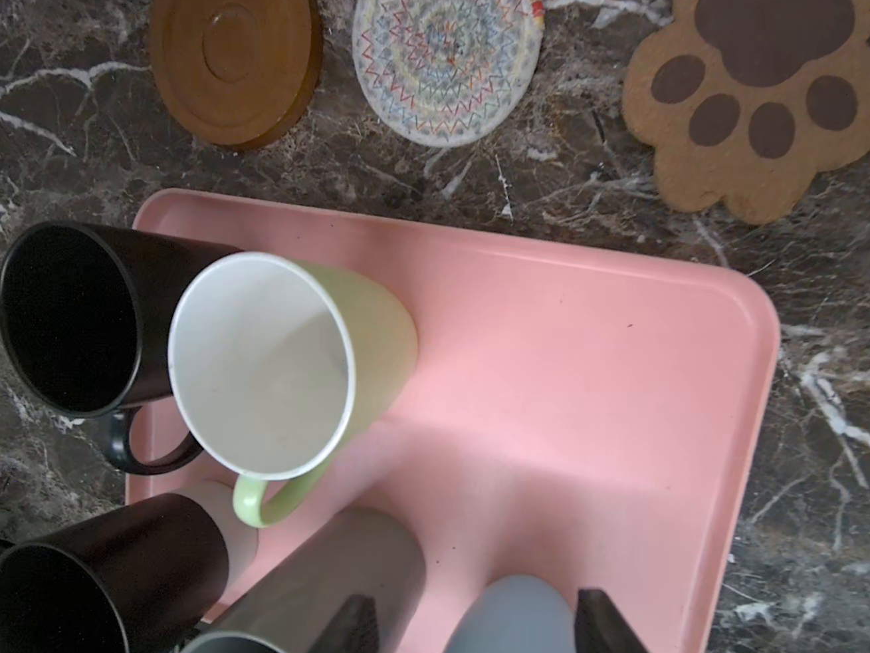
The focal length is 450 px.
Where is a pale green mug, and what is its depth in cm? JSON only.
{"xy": [272, 333], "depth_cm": 21.7}
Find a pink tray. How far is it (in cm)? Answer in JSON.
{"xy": [555, 455], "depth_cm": 25.8}
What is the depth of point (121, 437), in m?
0.223
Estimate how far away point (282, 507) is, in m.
0.199
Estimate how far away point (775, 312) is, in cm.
21.5
